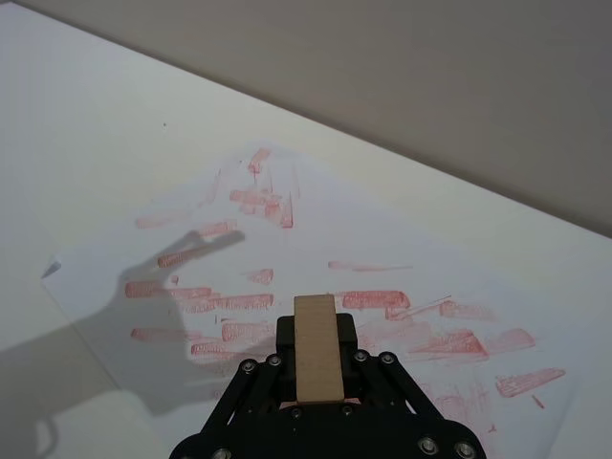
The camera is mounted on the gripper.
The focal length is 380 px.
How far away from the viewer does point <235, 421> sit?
I'd say 4.4in.
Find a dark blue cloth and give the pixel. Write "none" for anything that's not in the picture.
none
